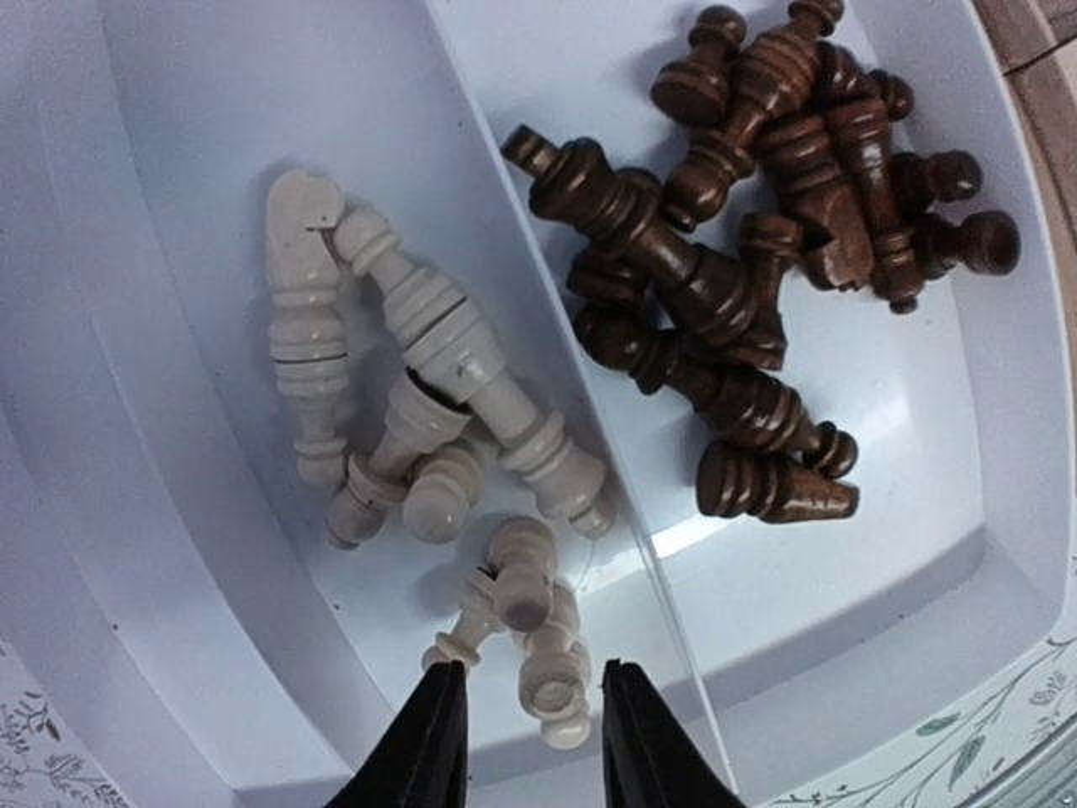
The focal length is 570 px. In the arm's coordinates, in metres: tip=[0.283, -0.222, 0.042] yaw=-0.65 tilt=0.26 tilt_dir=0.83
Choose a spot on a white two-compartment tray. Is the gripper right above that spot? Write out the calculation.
White two-compartment tray: at (397, 91)
Going straight down, the gripper lands at: (533, 623)
Gap right in the image ≈ -0.028 m
Gap up in the image ≈ 0.112 m
Image right, in the arm's axes = (cos(yaw), sin(yaw)) = (cos(-0.65), sin(-0.65)) = (0.796, -0.605)
Image up, in the arm's axes = (-sin(yaw), cos(yaw)) = (0.605, 0.796)
Move = gap right · image right + gap up · image up = -0.028 · (0.796, -0.605) + 0.112 · (0.605, 0.796) = (0.045, 0.106) m
Target = tip + move = (0.283, -0.222) + (0.045, 0.106) = (0.328, -0.116) m
Distance to move = √(0.045² + 0.106²) = 0.115 m
Lined up (within 0.02 m)? 0.115 ≥ 0.02, so no
